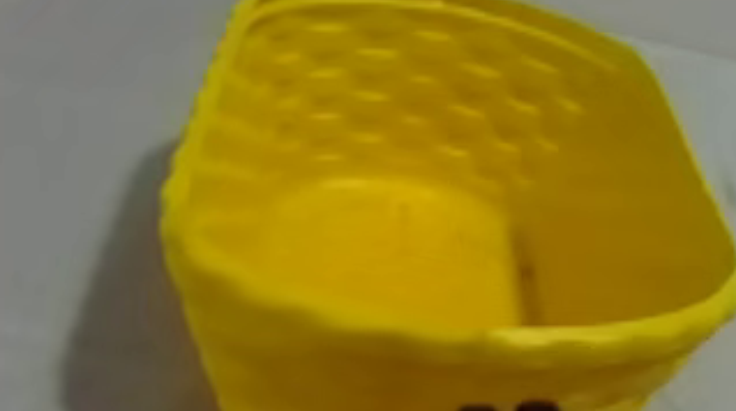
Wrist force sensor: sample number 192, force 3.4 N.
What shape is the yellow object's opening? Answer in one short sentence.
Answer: Its opening is roughly rectangular with rounded corners.
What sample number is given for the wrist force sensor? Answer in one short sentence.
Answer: The sample number is 192.
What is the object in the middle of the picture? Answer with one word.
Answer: Basket
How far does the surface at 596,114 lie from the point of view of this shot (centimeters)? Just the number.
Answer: 42.3
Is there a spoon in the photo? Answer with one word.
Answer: No
